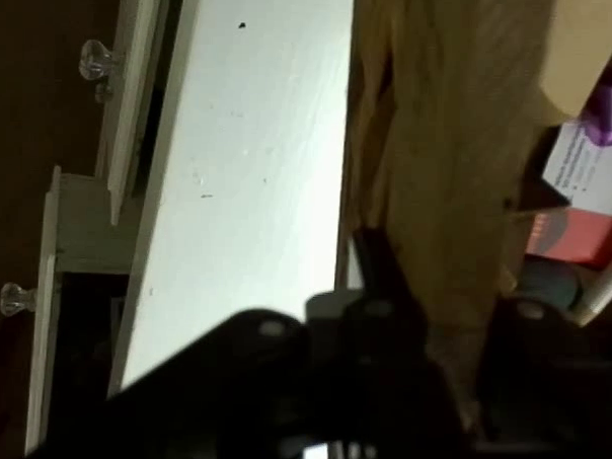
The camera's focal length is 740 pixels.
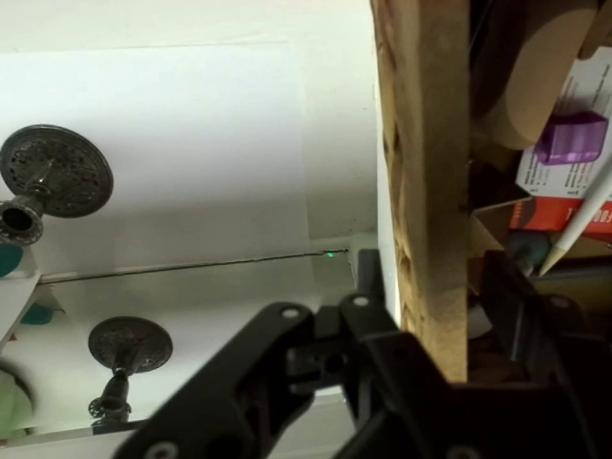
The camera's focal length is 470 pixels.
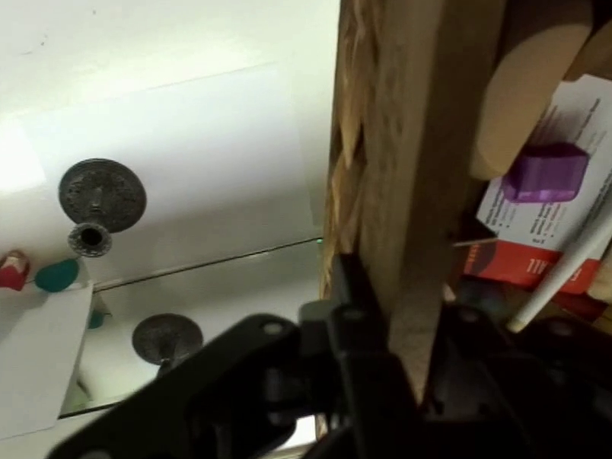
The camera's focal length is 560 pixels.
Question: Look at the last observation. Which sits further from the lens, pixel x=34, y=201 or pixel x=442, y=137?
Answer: That's pixel x=34, y=201.

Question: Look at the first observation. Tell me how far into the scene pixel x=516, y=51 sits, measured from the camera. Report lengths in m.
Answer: Maybe 0.097 metres.

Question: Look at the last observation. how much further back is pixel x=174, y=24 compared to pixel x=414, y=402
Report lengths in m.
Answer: By about 0.436 metres.

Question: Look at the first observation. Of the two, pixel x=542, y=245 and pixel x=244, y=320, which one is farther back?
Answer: The more distant is pixel x=542, y=245.

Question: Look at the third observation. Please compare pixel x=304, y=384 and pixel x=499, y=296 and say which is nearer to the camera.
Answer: That's pixel x=304, y=384.

